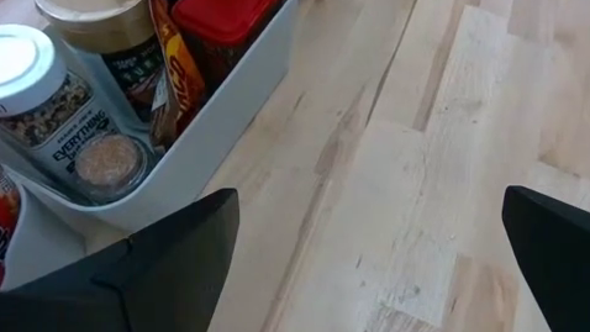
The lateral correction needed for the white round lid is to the left.
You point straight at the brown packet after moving 0.096 m to the left and 0.002 m up.
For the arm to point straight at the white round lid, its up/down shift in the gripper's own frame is 0.022 m up.
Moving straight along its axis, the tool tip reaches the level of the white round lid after 0.073 m.
